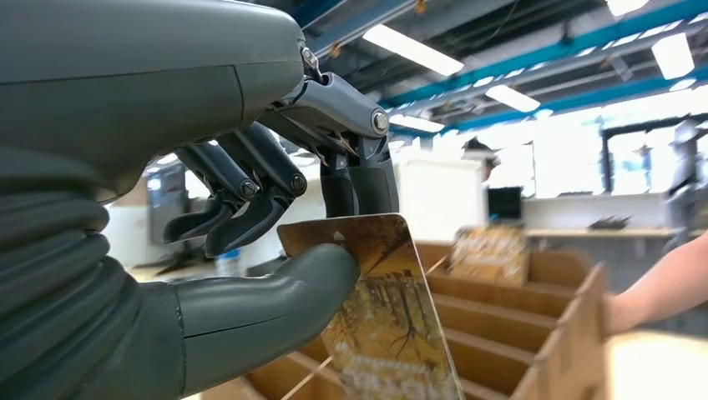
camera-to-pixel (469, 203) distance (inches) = 22.5
